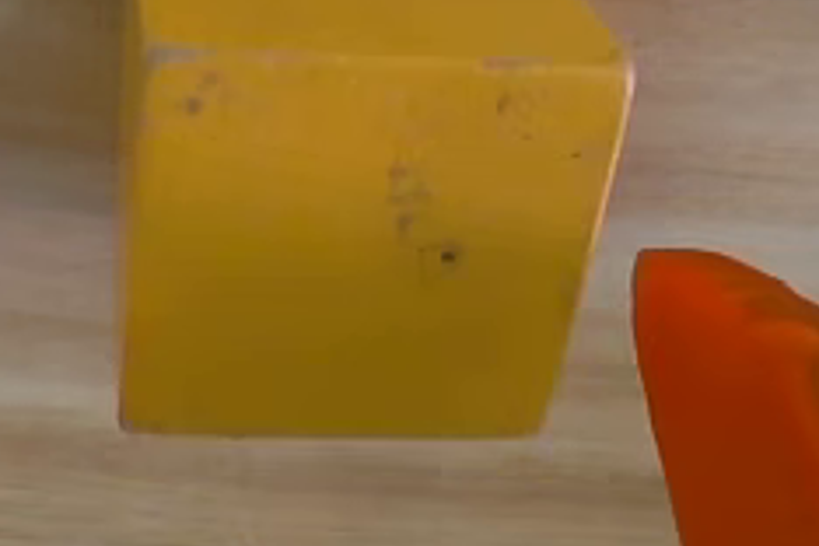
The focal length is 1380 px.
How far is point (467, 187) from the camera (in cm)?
11.2
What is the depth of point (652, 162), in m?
0.160
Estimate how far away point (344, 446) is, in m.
0.180
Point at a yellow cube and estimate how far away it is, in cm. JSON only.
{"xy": [358, 173], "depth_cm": 11.1}
